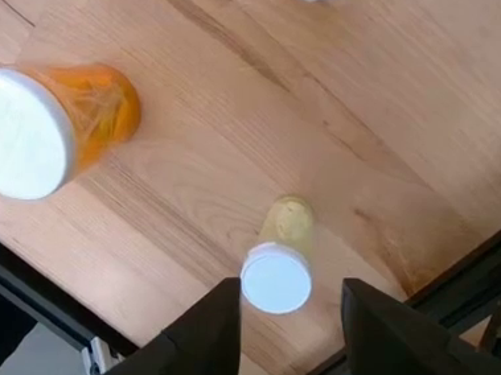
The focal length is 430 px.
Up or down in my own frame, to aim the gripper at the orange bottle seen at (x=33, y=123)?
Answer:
up
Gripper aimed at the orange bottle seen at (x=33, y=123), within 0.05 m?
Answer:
Nope.
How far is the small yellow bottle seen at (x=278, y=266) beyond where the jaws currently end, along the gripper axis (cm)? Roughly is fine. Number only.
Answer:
4
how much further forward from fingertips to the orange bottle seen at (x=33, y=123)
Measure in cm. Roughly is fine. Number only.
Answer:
4
